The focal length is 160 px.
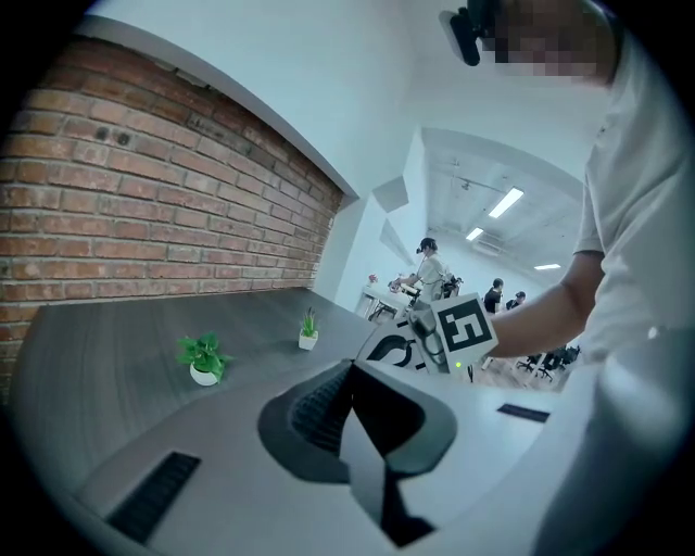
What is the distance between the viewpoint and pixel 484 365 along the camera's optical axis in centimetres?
221.6

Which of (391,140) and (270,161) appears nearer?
(270,161)

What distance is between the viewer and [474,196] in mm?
2574

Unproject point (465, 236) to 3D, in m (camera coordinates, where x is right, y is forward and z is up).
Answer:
(3.290, 3.963, 1.213)

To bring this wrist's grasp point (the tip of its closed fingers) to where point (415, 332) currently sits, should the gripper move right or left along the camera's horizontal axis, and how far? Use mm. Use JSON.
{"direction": "right", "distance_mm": 83}

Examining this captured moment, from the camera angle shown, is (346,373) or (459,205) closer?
(346,373)

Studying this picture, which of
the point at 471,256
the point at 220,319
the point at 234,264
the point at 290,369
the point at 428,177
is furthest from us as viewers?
the point at 471,256

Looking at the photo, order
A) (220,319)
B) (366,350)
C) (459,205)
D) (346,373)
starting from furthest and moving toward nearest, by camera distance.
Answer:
(459,205), (220,319), (366,350), (346,373)

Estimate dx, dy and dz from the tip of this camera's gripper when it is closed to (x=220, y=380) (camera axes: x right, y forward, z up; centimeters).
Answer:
(-26.6, 14.3, -15.3)

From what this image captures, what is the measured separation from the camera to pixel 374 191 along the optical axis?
0.947m

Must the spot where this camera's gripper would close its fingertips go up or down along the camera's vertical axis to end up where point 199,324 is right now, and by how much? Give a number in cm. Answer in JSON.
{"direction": "down", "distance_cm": 7.4}

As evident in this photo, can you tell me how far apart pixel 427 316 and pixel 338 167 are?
776 millimetres

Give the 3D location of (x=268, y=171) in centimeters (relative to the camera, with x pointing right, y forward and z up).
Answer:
(-31.5, 54.8, 43.3)

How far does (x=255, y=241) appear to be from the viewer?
2.083 feet

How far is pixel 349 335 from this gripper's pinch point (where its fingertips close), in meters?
0.563

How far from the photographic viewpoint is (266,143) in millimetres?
484

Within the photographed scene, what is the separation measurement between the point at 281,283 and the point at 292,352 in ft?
1.657

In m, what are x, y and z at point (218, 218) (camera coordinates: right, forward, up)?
(-0.450, 0.468, 0.212)

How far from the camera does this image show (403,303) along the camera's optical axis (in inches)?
69.30

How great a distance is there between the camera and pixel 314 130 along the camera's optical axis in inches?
19.30

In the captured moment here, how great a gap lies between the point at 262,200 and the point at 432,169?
307.1 cm

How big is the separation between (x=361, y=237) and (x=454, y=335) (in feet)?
3.107

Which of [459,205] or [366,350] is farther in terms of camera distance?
[459,205]

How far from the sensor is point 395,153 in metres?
0.841

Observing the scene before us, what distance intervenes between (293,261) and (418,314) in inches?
31.14

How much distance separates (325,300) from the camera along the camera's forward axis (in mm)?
946

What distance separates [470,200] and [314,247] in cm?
358.9
